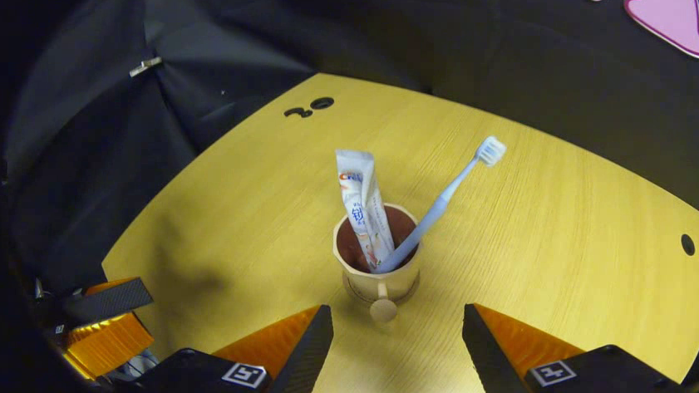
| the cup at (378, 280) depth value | 20.7 centimetres. |
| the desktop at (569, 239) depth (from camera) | 26.8 centimetres. |
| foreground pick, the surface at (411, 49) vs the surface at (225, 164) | The surface at (411, 49). |
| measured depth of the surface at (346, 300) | 29.3 centimetres. |
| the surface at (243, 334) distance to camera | 28.2 centimetres. |
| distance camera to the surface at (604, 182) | 30.4 centimetres. |
